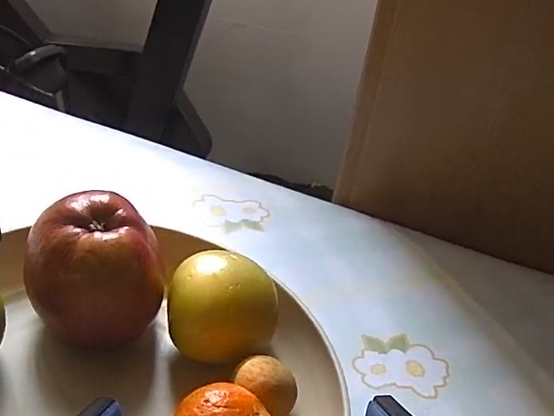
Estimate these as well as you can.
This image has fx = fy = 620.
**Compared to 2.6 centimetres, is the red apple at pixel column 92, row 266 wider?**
Yes.

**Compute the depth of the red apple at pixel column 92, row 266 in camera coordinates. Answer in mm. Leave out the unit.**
225

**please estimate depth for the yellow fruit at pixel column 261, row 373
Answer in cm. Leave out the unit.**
22.0

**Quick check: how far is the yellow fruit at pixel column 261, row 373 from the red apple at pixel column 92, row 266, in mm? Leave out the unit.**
74

